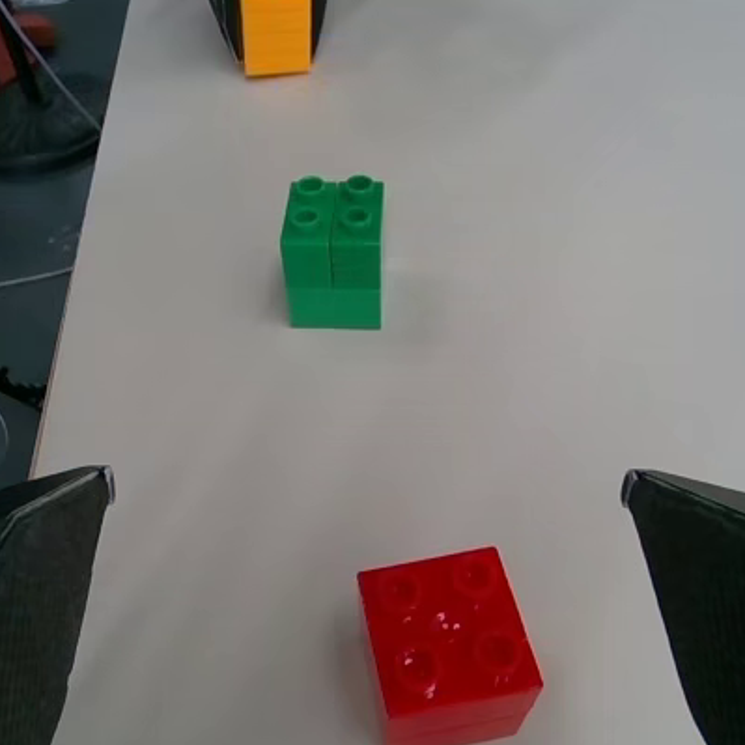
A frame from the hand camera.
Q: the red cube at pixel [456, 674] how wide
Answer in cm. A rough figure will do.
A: 3 centimetres
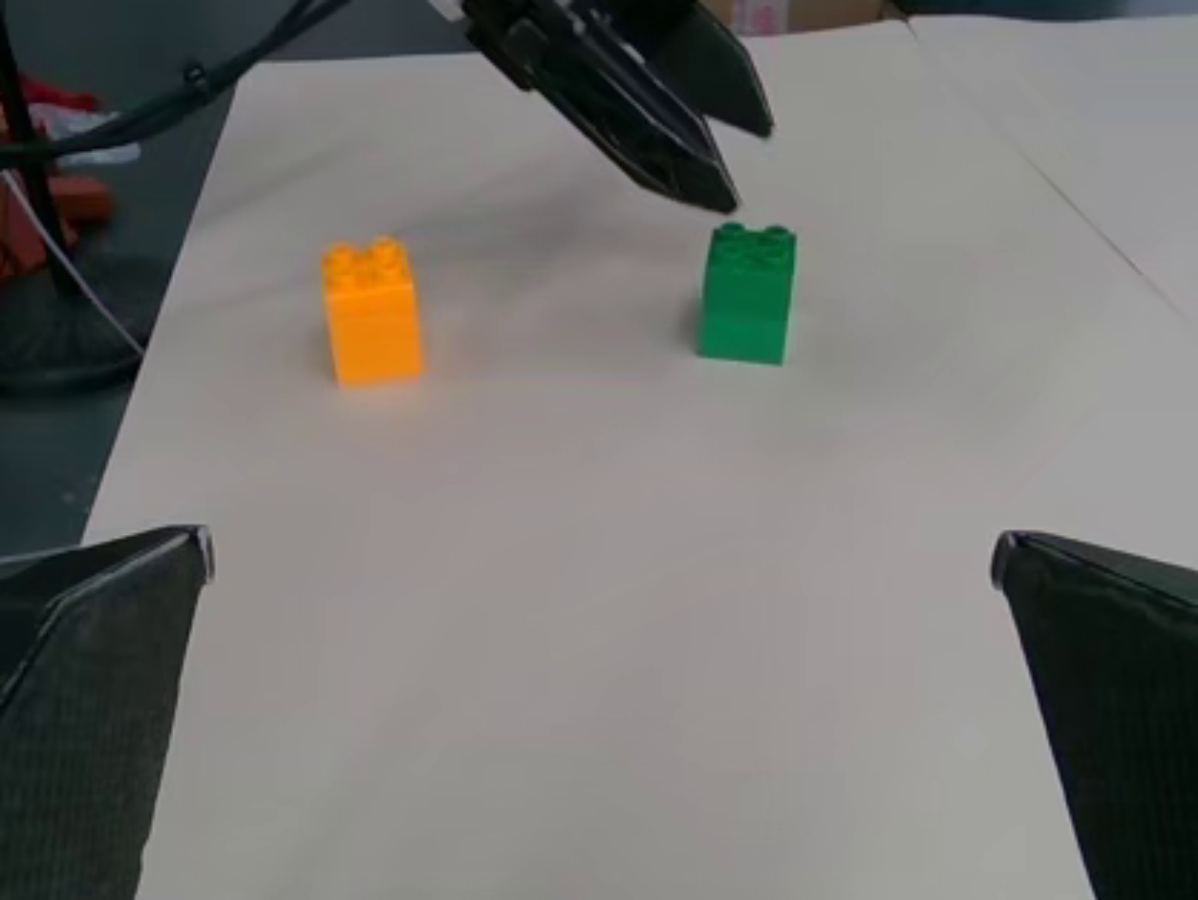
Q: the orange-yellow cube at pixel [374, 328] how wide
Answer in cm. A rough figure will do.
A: 3 centimetres
